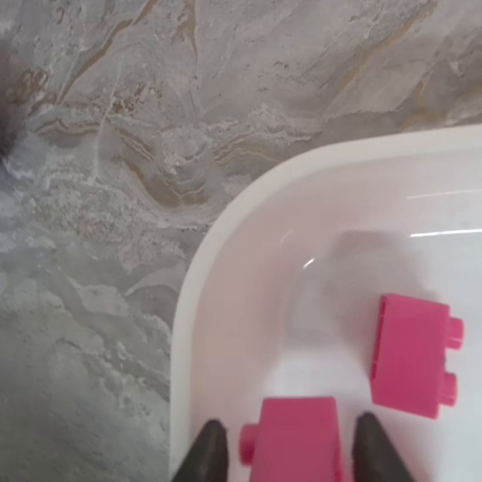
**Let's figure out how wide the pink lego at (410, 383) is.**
Roughly 2.1 centimeters.

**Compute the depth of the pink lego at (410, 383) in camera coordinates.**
12.1 centimeters from the camera.

